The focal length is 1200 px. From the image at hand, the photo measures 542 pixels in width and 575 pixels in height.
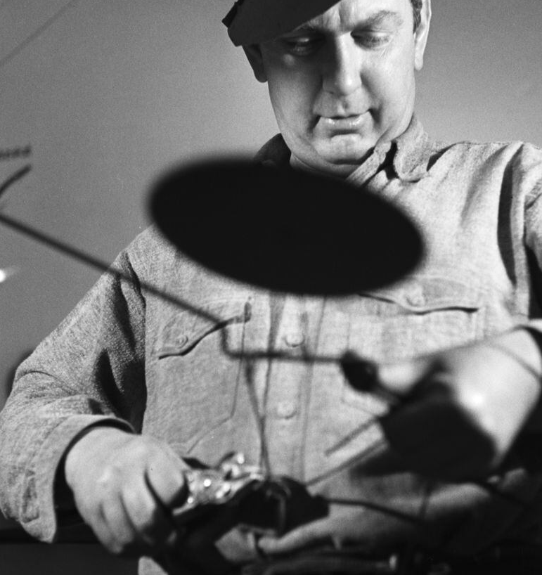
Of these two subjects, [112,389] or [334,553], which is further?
[112,389]

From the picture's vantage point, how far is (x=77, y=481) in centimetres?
78

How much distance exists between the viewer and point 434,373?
0.67 m

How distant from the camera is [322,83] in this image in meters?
0.85

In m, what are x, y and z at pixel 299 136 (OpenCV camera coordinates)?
(0.02, -0.11, 0.87)

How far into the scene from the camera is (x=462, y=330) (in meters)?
0.76

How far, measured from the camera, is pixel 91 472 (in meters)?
0.77

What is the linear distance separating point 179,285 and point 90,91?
0.25 metres

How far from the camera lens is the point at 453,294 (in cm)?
78

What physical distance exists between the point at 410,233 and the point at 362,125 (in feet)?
0.29

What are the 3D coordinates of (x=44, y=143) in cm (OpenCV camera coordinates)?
(-19, -12, 103)

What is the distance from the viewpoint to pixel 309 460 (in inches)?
28.9

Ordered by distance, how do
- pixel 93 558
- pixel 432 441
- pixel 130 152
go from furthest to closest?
pixel 130 152 → pixel 93 558 → pixel 432 441

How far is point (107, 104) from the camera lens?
102 cm

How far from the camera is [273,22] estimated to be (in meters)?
0.90

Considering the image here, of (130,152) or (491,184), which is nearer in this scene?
(491,184)

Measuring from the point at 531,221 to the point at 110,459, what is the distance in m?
0.32

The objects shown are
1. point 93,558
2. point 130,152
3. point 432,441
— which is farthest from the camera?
point 130,152

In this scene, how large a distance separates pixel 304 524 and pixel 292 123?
11.9 inches

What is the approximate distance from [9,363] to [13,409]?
0.10m

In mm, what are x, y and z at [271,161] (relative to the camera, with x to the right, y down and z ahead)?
(0, -92, 874)

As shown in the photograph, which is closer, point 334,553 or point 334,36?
point 334,553

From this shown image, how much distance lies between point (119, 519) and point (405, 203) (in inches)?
11.4
